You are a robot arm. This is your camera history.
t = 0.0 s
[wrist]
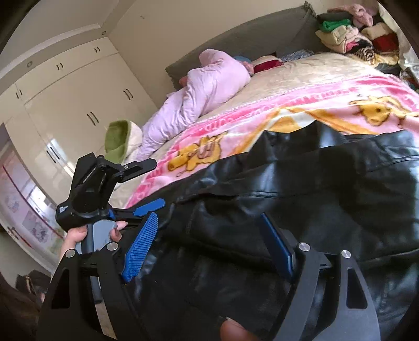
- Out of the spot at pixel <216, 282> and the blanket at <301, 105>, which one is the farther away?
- The blanket at <301, 105>
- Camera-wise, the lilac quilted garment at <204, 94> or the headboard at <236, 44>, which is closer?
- The lilac quilted garment
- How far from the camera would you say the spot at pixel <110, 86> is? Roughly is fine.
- 1.96 meters
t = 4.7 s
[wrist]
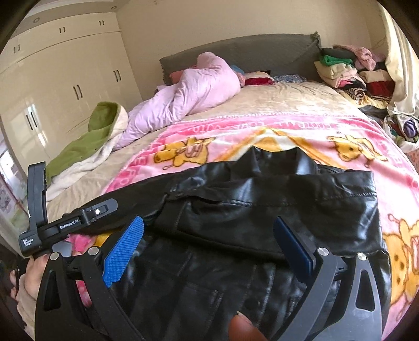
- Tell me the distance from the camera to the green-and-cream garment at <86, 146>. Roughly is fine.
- 0.67 meters
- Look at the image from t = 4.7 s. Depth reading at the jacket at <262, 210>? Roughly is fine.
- 0.27 meters
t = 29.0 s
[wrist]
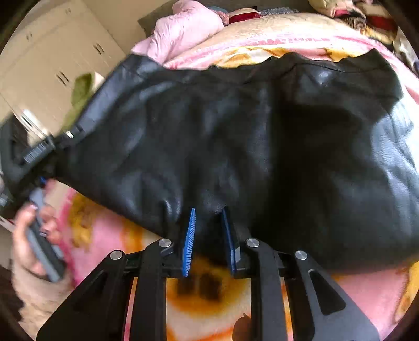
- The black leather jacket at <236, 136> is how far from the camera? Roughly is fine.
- 0.14 meters
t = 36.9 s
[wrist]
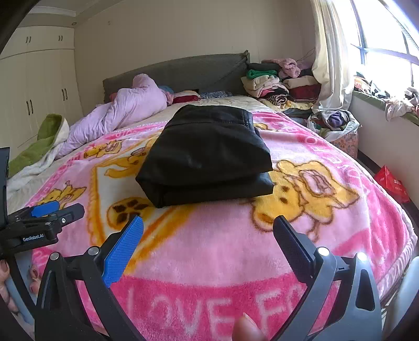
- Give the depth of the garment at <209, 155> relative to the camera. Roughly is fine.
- 0.22 meters
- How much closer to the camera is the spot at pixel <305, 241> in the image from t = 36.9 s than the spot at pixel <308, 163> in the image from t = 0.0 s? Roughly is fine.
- 0.12 meters
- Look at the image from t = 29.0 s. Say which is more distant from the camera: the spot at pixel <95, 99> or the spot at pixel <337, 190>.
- The spot at pixel <95, 99>
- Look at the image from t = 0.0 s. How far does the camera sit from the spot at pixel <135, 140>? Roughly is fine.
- 0.80 meters
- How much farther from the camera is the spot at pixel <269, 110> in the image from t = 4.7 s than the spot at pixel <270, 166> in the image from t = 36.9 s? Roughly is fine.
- 0.54 meters
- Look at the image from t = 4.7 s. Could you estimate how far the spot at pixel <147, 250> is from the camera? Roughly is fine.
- 0.25 meters
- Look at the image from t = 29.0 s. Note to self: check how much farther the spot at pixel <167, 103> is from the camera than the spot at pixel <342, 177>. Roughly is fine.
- 0.09 meters
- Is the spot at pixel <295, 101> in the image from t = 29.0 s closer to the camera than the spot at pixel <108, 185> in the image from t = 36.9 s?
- Yes
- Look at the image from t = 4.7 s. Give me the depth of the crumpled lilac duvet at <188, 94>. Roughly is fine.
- 0.85 meters
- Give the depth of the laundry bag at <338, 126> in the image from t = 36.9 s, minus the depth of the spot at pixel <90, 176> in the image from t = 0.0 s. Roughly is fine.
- 0.89 meters
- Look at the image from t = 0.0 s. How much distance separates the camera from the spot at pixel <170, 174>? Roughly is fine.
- 0.49 meters
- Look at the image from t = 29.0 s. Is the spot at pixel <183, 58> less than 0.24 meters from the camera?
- No
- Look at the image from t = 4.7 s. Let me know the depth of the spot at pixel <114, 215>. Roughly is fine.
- 0.32 meters
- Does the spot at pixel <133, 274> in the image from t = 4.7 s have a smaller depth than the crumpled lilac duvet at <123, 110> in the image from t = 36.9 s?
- Yes
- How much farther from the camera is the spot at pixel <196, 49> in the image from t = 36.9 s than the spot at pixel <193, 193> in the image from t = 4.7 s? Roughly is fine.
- 1.47 meters
